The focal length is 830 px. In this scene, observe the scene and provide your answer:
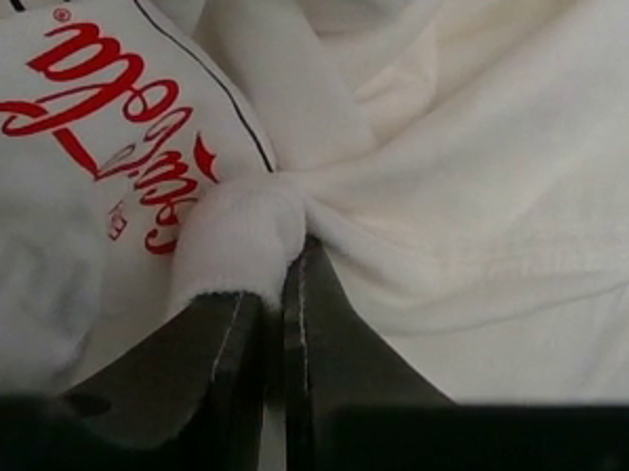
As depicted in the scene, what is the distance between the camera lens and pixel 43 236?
0.479 feet

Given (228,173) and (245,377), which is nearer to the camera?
(245,377)

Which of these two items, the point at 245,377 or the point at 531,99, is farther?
the point at 531,99

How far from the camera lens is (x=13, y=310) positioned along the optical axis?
5.99 inches

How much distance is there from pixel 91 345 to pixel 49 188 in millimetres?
32

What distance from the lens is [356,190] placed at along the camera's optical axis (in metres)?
0.162

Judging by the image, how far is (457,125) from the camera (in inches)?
6.46

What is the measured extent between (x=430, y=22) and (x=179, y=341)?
8.6 cm

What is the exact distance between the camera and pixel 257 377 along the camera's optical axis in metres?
0.092

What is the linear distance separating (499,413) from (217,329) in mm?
69

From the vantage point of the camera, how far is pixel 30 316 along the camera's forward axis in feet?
0.502

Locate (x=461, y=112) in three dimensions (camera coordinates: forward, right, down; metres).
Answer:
(0.163, 0.029, -0.025)

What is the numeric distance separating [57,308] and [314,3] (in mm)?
72

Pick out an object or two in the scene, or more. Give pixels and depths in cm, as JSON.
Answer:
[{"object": "t-shirt", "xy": [484, 133], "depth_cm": 16.7}]

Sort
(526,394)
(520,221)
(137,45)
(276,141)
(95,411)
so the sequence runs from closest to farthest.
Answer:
(95,411) → (137,45) → (276,141) → (520,221) → (526,394)

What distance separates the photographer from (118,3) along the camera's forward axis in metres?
0.132

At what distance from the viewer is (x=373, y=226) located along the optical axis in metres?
0.168

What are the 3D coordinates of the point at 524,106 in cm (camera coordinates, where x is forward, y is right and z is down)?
(16.7, 4.3, -2.7)
